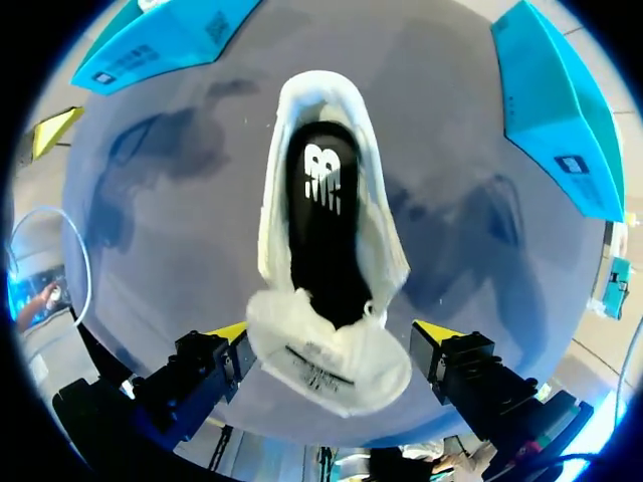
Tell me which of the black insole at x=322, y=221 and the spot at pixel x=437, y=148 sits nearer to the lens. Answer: black insole at x=322, y=221
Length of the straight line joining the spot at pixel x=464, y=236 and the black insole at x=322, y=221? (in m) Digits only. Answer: 0.173
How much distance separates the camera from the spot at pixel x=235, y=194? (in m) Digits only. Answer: 0.205
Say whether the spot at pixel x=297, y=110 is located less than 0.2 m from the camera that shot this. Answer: Yes.
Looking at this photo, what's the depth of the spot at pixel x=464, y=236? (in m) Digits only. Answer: 0.221
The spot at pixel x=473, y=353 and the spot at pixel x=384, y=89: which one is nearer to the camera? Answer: spot at pixel x=473, y=353
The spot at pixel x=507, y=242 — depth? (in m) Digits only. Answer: 0.225
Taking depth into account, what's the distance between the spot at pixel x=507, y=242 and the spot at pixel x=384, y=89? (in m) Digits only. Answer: 0.255
